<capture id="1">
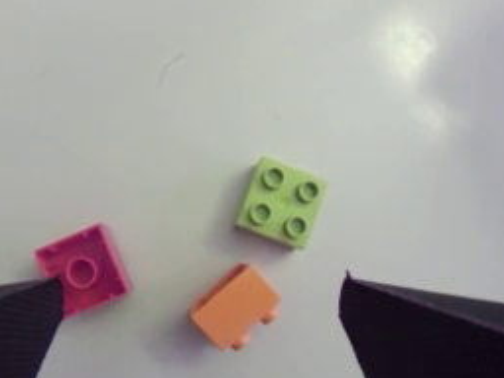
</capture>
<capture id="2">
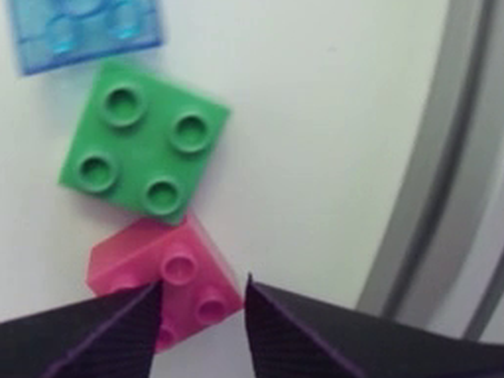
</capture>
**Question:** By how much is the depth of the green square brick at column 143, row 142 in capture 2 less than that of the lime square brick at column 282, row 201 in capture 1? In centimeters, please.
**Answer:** 8.6

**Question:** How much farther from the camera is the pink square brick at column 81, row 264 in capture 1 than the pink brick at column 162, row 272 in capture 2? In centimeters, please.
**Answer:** 7.4

